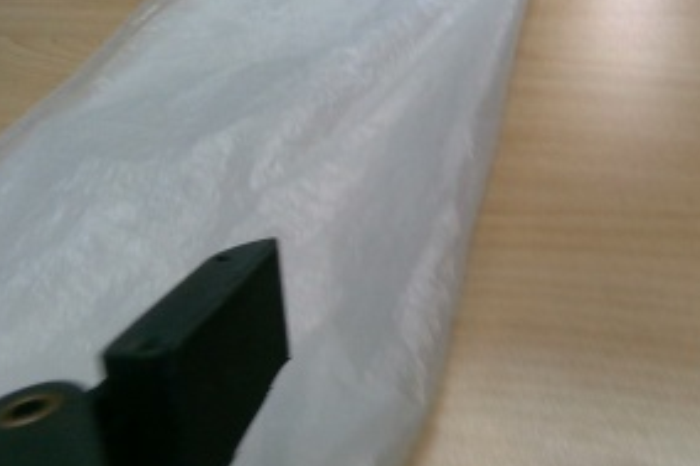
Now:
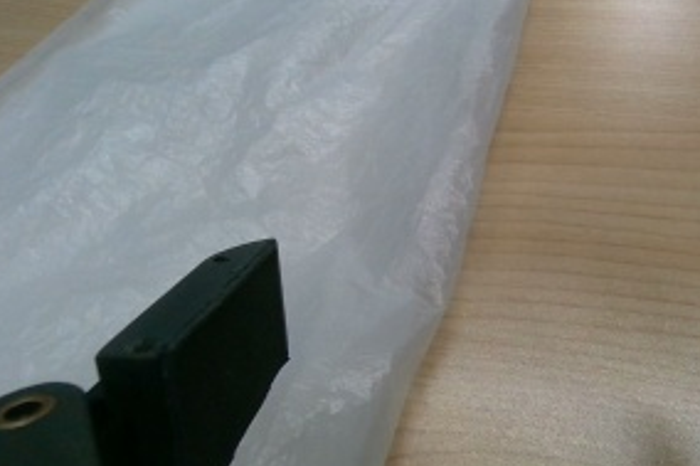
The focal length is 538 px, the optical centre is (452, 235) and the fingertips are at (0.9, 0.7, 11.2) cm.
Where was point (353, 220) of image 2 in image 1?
[336, 308]
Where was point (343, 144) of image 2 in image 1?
[327, 227]
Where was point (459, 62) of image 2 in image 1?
[441, 147]
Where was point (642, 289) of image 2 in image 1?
[620, 379]
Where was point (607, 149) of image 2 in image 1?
[585, 231]
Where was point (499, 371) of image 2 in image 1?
out of view
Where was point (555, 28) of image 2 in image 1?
[535, 108]
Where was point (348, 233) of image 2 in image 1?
[331, 321]
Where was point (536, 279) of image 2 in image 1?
[517, 371]
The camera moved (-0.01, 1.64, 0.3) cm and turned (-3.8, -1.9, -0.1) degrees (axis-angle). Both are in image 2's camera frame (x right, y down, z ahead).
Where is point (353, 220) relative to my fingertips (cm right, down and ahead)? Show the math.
Same point in image 1: (336, 308)
Lens distortion: small
Corrected for the turn = (336, 308) rotated by (3.8, 1.9, 0.1) degrees = (355, 271)
Parallax in y = 271 - 220 = 51 px
Pixels from centre = 271 - 235 = 36 px
Depth = (focal length * move down - pixels from centre * move ahead) / parallax = (538 * 1.64 - 36 * 0.3) / 51 = (882.32 - 10.8) / 51 = 871.52 / 51 = 17.1 cm
Right of the camera = (x - centre x) * depth / focal length = (353 - 452) * 17.1 / 538 = -3.1 cm
Down from the camera = (y - centre y) * depth / focal length = (220 - 235) * 17.1 / 538 = -0.5 cm
Offset = (right, down, depth) - fingertips = (-3.1, -0.5, 17.1) - (0.9, 0.7, 11.2) = (-4.0, -1.2, 5.9) cm
Between the fingers? no
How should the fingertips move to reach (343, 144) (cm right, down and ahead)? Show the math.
Same point in image 1: (327, 227)
Lens distortion: small
Corrected for the turn = (327, 227) rotated by (3.8, 1.9, 0.1) degrees = (345, 191)
Parallax in y = 191 - 144 = 47 px
Pixels from centre = 191 - 235 = -44 px
Depth = (focal length * move down - pixels from centre * move ahead) / parallax = (538 * 1.64 - (-44) * 0.3) / 47 = (882.32 - (-13.2)) / 47 = 895.52 / 47 = 19.1 cm
Right of the camera = (x - centre x) * depth / focal length = (343 - 452) * 19.1 / 538 = -3.9 cm
Down from the camera = (y - centre y) * depth / focal length = (144 - 235) * 19.1 / 538 = -3.2 cm
Offset = (right, down, depth) - fingertips = (-3.9, -3.2, 19.1) - (0.9, 0.7, 11.2) = (-4.8, -3.9, 7.9) cm
Between the fingers? no
